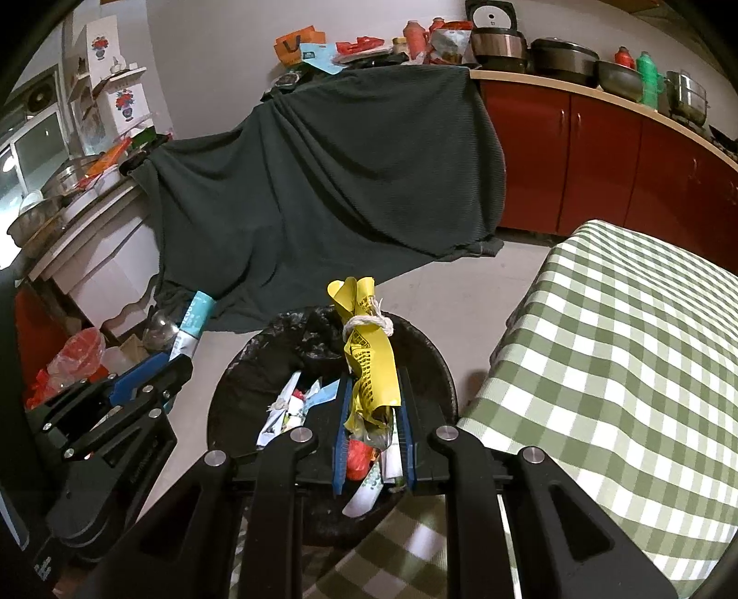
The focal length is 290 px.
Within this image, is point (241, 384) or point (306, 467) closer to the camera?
point (306, 467)

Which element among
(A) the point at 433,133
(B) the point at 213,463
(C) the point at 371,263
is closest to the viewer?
(B) the point at 213,463

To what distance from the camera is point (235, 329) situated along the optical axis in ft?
3.623

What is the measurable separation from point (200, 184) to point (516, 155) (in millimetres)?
1405

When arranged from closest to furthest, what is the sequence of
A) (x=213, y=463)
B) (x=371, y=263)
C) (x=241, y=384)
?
(x=213, y=463), (x=241, y=384), (x=371, y=263)

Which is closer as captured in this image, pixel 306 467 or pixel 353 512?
pixel 306 467

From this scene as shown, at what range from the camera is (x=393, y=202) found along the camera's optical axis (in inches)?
47.16

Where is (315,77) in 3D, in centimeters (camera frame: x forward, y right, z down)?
(106.3, -26.3, -109.5)

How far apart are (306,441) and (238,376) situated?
0.227 metres

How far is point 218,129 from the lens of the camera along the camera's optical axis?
5.865ft

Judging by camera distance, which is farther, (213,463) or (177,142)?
(177,142)

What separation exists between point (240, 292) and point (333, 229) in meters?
0.534

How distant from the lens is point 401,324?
10.43 inches

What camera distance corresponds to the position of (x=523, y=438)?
113mm

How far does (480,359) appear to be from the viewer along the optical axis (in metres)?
0.810

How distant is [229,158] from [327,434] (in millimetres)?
1503

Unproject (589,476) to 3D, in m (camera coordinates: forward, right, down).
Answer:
(0.085, 0.107, 0.085)

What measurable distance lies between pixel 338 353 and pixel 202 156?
1.372 meters

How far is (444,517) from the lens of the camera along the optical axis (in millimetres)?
95

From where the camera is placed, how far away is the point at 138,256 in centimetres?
104.0

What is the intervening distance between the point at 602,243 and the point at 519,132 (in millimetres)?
895

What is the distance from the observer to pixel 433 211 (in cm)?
116.5

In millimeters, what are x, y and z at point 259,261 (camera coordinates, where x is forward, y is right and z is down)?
(1275, -518, -185)
